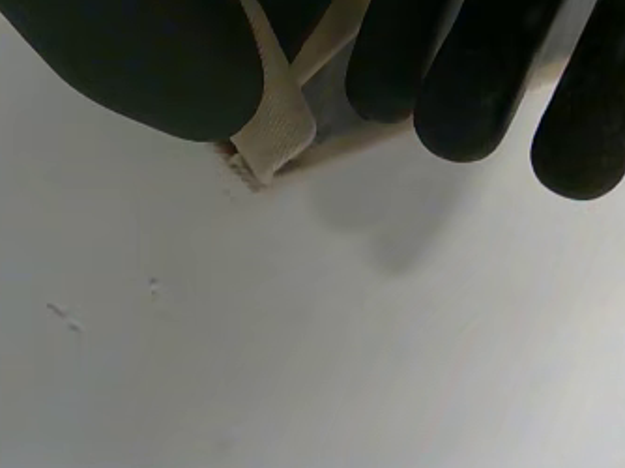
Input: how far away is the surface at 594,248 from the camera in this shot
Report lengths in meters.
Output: 0.177 meters
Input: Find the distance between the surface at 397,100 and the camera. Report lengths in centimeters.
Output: 13.4 centimeters
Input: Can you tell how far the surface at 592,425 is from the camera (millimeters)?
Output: 170 millimeters
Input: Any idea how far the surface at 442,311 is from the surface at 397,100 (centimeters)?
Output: 4.9 centimeters
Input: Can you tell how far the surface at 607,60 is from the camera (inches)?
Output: 4.3 inches
